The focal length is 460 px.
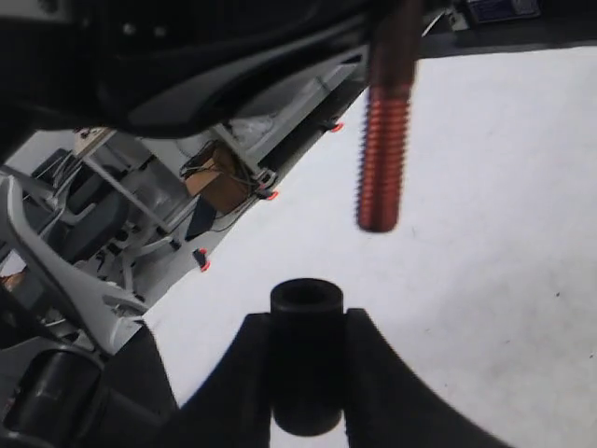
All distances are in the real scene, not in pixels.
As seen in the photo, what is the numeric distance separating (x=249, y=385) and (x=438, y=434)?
3.3cm

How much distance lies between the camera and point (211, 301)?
25.15 inches

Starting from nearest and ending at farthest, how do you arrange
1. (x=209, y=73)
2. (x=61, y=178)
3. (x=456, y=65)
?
(x=209, y=73)
(x=456, y=65)
(x=61, y=178)

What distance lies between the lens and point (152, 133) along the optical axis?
14.5 centimetres

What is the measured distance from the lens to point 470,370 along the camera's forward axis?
35.0 cm

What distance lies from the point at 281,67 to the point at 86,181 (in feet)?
8.183

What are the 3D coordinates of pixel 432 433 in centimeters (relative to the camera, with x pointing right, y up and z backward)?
(1.9, -3.3, -6.6)

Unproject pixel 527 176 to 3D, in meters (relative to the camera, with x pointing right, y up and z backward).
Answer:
(0.215, 0.026, -0.439)

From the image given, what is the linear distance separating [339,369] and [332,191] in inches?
20.99

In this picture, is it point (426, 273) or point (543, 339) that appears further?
point (426, 273)

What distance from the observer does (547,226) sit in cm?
39.1

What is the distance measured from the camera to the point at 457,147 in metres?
0.530

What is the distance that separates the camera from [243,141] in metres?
2.357

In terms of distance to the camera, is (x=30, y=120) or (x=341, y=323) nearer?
(x=341, y=323)

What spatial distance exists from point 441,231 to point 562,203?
10.9 centimetres

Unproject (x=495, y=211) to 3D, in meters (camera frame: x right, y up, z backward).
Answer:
(0.184, -0.007, -0.436)

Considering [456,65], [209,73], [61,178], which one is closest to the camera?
[209,73]

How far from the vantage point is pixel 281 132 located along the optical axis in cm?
235.3

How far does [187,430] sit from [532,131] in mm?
491

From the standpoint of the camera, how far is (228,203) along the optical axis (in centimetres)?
233.7

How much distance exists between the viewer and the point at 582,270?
0.348 metres

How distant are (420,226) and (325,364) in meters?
0.401

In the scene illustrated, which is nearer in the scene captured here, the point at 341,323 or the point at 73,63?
the point at 341,323
